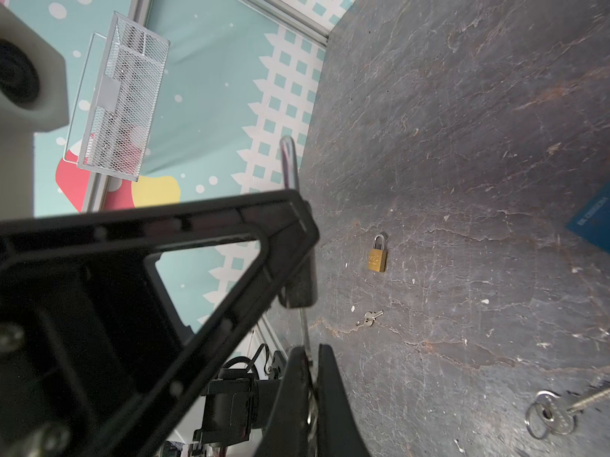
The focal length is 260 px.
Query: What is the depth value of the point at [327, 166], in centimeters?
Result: Somewhere near 50.5 cm.
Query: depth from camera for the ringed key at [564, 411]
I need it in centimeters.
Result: About 14.5 cm.
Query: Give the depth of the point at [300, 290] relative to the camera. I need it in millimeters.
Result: Depth: 72 mm.
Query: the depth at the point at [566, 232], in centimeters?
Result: Approximately 15.8 cm.
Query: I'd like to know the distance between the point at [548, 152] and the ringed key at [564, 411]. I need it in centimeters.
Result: Estimated: 15.3 cm.
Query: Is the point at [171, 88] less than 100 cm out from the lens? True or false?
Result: true
